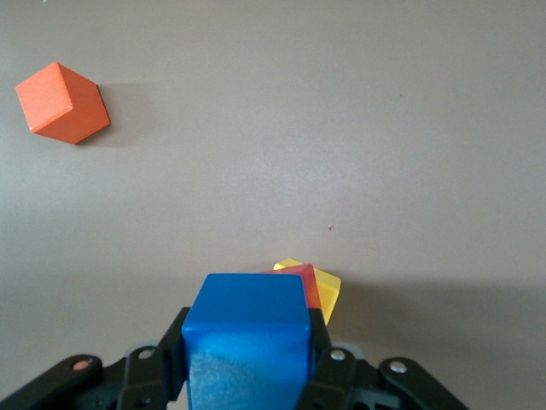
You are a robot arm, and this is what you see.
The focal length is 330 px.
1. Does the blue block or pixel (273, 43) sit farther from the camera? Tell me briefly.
Pixel (273, 43), I'd say.
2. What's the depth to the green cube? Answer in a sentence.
This image doesn't seem to have a green cube in it.
